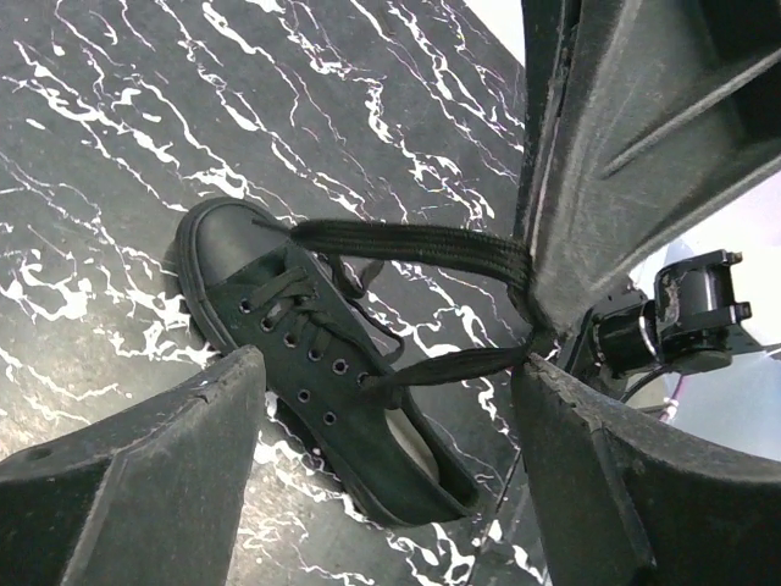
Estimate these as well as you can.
How far must the fingertips go to be at the shoe @ 265,304? Tell me briefly. Right now, the shoe @ 265,304 is 179 mm from the gripper tips.
